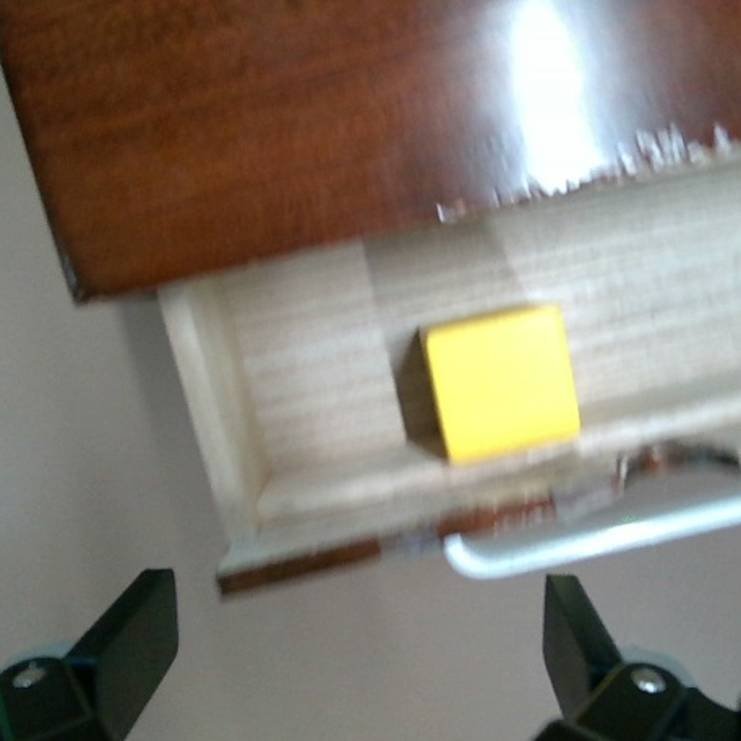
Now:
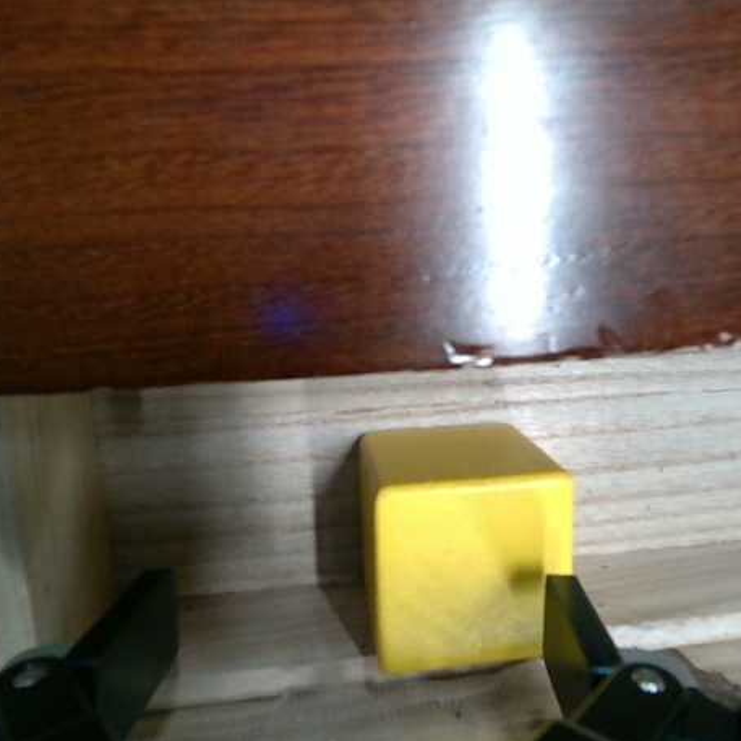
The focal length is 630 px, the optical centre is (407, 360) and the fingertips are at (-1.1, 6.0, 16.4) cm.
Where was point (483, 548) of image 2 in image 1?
[505, 369]
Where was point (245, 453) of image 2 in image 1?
[341, 349]
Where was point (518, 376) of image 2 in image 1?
[525, 263]
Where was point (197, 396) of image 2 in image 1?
[301, 312]
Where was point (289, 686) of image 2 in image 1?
[393, 488]
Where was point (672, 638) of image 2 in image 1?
[665, 425]
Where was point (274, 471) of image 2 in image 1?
[363, 361]
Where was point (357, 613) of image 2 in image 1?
[435, 447]
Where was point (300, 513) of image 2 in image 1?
[386, 389]
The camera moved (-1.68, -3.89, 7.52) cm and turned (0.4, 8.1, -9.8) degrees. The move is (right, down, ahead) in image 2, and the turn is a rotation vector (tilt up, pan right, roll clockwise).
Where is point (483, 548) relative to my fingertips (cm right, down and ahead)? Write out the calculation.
Same point in image 1: (505, 369)
Lens distortion: small
Corrected for the turn = (505, 369) rotated by (-0.4, -8.1, 9.8) degrees = (412, 382)
Shift in y = 382 - 548 = -166 px
Pixels from centre = 382 - 360 = 22 px
Depth = (focal length * move down - pixels from centre * move ahead) / shift = (630 * (-3.89) - 22 * 7.52) / (-166) = (-2450.7 - 165.44) / (-166) = -2616.14 / (-166) = 15.8 cm
Right of the camera = (x - centre x) * depth / focal length = (483 - 407) * 15.8 / 630 = 1.9 cm
Down from the camera = (y - centre y) * depth / focal length = (548 - 360) * 15.8 / 630 = 4.7 cm
Offset = (right, down, depth) - fingertips = (1.9, 4.7, 15.8) - (-1.1, 6.0, 16.4) = (3.0, -1.3, -0.6) cm
Between the fingers? maybe
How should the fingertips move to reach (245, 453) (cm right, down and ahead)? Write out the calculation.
Same point in image 1: (341, 349)
Lens distortion: small
Corrected for the turn = (341, 349) rotated by (-0.4, -8.1, 9.8) degrees = (252, 334)
Shift in y = 334 - 453 = -119 px
Pixels from centre = 334 - 360 = -26 px
Depth = (focal length * move down - pixels from centre * move ahead) / shift = (630 * (-3.89) - (-26) * 7.52) / (-119) = (-2450.7 - (-195.52)) / (-119) = -2255.18 / (-119) = 19.0 cm
Right of the camera = (x - centre x) * depth / focal length = (245 - 407) * 19.0 / 630 = -4.9 cm
Down from the camera = (y - centre y) * depth / focal length = (453 - 360) * 19.0 / 630 = 2.8 cm
Offset = (right, down, depth) - fingertips = (-4.9, 2.8, 19.0) - (-1.1, 6.0, 16.4) = (-3.8, -3.2, 2.6) cm
Between the fingers? no
